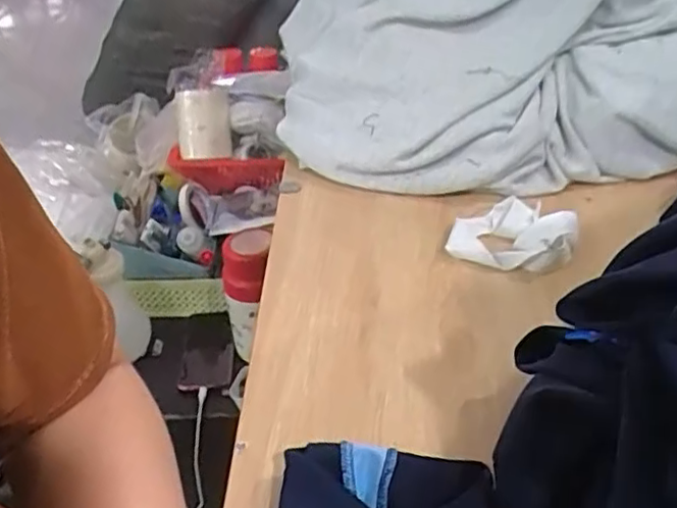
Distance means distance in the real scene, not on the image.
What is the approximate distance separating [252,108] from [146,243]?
34.7cm

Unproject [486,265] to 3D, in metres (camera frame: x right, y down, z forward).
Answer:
(0.138, 0.011, 0.610)

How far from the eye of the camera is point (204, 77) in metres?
1.302

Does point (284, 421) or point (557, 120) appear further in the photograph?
point (557, 120)

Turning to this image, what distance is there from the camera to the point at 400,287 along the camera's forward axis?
1.938ft

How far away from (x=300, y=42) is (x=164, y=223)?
15.30 inches

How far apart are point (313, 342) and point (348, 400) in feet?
0.221

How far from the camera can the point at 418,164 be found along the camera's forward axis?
2.264 ft

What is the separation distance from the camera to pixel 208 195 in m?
1.204

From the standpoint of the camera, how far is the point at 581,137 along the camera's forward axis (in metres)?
0.709

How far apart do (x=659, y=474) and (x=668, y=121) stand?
0.534m

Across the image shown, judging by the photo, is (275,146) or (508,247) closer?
(508,247)

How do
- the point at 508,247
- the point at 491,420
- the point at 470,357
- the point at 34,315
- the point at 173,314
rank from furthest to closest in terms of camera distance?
the point at 173,314, the point at 508,247, the point at 470,357, the point at 491,420, the point at 34,315

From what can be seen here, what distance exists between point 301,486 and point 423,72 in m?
0.414

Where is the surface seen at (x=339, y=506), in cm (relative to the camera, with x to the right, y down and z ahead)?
(0.0, 15.1, 39.2)

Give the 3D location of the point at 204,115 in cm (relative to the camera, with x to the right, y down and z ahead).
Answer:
(-25.3, -26.0, 123.7)

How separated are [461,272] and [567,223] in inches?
4.18

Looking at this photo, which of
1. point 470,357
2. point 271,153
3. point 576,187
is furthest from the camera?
point 271,153

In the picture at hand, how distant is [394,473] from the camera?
0.413 metres

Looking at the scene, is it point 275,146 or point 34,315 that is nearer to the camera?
point 34,315

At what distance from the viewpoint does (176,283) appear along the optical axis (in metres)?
1.064

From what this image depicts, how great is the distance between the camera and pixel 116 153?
1.854 m

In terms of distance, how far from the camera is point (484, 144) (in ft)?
2.247
